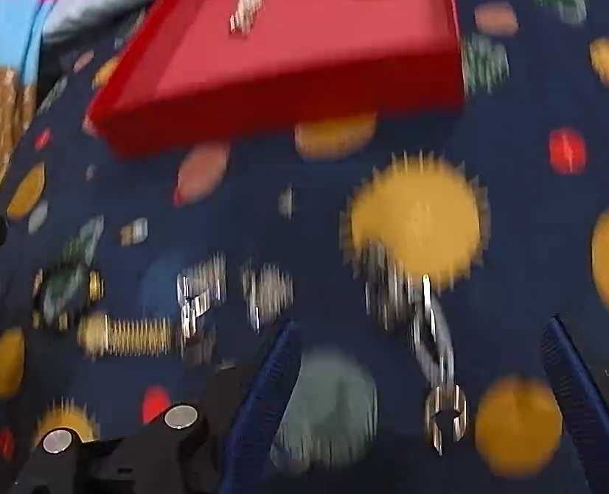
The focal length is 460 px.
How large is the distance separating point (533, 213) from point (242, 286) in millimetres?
145

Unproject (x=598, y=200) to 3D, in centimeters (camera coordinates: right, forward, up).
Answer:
(13.7, 18.2, 2.1)

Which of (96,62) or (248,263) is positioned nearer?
(248,263)

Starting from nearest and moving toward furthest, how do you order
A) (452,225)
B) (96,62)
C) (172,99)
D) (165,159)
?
(452,225) → (172,99) → (165,159) → (96,62)

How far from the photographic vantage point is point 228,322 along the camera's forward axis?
221 mm

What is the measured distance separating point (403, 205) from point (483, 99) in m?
0.08

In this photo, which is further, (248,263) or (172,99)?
(172,99)

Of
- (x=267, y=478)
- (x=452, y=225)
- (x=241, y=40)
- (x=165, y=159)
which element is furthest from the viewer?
(x=241, y=40)

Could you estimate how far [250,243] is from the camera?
0.783 ft

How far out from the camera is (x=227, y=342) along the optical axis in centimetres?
21.6

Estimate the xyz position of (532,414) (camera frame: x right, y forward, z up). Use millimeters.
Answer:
(84, 153, -67)

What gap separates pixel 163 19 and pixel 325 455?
1.162 feet

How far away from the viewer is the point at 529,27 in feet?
0.83

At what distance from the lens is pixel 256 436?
3.16 inches

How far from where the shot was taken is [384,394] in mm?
179

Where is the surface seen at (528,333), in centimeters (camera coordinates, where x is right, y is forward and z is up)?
(8.9, 16.8, -3.7)

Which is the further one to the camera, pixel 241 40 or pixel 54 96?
pixel 54 96

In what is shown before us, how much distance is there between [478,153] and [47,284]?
29.1 cm

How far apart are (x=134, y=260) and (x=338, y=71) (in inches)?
6.29

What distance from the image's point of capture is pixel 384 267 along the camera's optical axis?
204 mm

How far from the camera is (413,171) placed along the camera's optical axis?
0.737 ft

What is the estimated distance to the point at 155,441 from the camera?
0.07 metres

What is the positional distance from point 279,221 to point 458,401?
126 millimetres
